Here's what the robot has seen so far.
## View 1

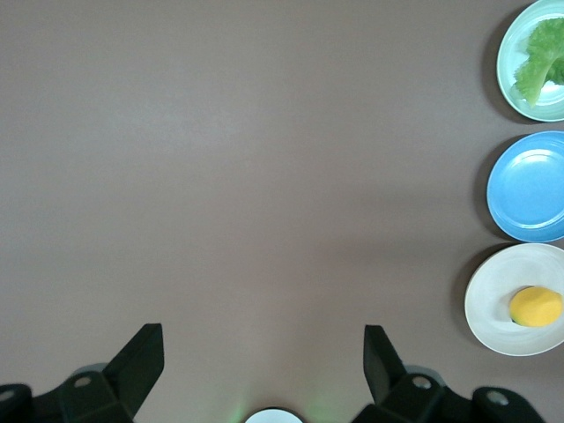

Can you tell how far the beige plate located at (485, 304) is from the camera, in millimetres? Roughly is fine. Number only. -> 653
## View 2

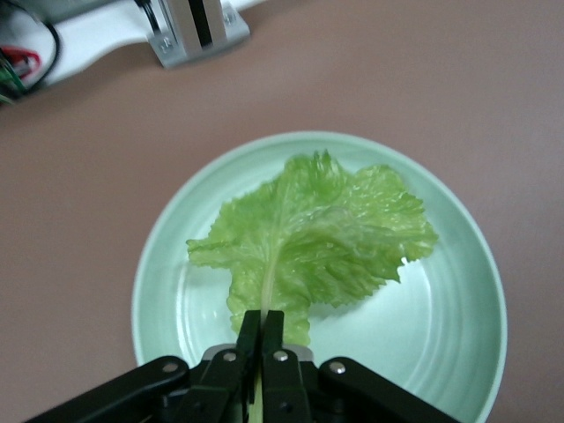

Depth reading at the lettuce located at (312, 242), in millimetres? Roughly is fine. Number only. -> 170
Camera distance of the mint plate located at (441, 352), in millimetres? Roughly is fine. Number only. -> 187
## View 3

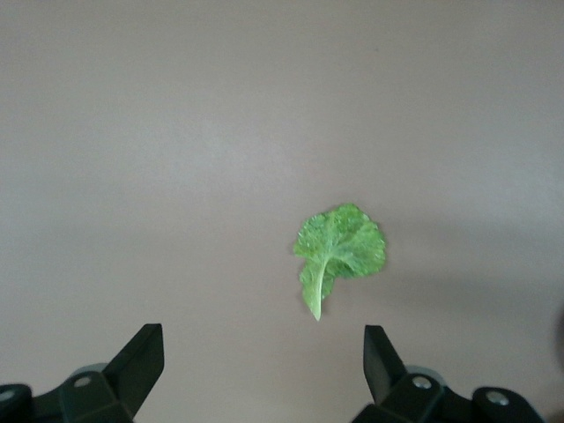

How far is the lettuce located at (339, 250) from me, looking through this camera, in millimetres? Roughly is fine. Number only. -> 499
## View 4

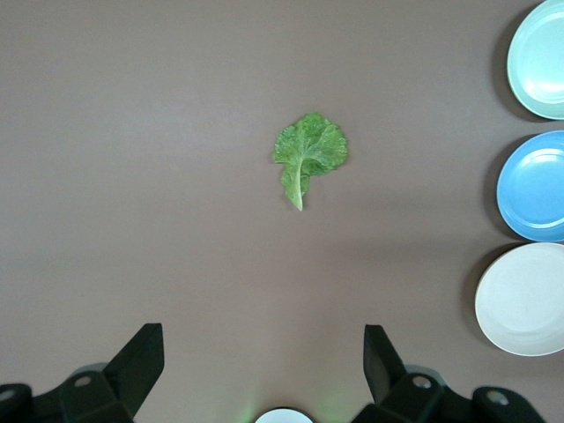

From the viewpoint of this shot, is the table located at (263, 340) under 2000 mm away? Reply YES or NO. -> YES.
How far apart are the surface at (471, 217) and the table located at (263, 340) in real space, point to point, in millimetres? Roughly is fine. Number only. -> 471
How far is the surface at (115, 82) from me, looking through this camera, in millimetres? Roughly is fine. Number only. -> 621
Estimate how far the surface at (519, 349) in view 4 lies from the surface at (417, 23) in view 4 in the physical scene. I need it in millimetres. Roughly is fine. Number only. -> 639
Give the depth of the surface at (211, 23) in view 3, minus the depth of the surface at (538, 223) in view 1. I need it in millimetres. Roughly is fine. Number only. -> -106
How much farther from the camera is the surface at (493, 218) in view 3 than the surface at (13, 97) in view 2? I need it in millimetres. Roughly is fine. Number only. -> 207
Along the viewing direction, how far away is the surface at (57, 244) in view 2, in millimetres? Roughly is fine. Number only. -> 224
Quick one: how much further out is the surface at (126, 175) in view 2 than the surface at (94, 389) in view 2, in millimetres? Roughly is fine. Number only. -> 144
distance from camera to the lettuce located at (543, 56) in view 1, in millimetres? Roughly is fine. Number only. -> 566
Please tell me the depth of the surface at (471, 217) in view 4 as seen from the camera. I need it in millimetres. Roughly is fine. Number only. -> 637
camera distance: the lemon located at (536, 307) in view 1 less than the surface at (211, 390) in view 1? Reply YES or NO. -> YES.
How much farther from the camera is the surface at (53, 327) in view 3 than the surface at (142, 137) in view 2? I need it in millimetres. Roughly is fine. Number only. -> 340
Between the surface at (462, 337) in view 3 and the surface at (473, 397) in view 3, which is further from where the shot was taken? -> surface at (462, 337) in view 3
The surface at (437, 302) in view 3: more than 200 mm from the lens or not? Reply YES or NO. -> YES.
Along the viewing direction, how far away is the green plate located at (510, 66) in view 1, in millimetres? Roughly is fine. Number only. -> 579
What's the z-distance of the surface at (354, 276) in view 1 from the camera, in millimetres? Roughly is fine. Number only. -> 663
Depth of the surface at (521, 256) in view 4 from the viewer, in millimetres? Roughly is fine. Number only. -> 631
